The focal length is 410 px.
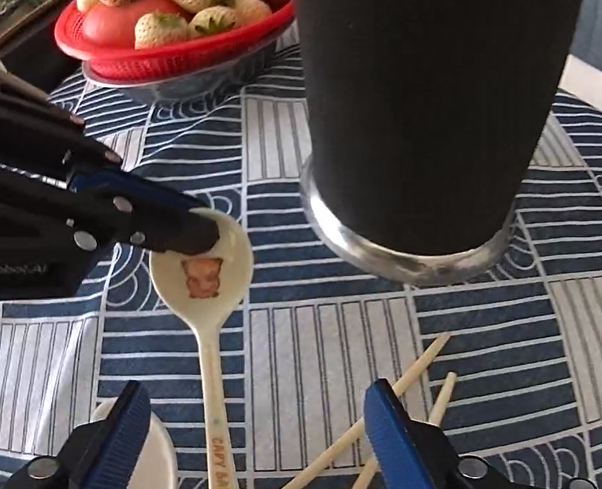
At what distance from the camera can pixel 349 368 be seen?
0.535 ft

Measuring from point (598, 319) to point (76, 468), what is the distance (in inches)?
8.62

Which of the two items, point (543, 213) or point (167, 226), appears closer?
point (167, 226)

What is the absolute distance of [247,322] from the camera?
17.8cm

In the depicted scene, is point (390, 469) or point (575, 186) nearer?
point (390, 469)

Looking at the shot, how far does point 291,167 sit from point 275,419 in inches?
5.38

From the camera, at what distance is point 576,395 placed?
5.69 inches

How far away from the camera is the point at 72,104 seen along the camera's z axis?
0.30 meters

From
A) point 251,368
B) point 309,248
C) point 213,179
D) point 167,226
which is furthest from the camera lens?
point 213,179

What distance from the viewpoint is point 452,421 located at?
0.15 m

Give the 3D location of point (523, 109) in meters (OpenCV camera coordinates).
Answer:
(0.073, -0.045, 0.115)

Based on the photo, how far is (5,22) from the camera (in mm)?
355

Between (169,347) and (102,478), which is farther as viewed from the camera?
(169,347)

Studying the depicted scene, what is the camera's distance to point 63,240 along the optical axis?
0.09 metres

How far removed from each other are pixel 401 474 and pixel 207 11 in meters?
0.25

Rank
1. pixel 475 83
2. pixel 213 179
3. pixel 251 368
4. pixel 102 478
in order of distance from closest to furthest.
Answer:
pixel 102 478
pixel 475 83
pixel 251 368
pixel 213 179

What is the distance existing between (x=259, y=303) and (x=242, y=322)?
0.038 ft

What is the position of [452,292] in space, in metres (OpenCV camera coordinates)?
(0.070, 0.021, 0.179)

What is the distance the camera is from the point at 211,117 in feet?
0.84

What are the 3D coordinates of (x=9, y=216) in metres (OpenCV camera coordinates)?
(-0.073, -0.009, 0.085)

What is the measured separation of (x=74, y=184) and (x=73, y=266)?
4.9 cm

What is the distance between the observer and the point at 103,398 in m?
0.16

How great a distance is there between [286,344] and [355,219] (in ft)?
0.20
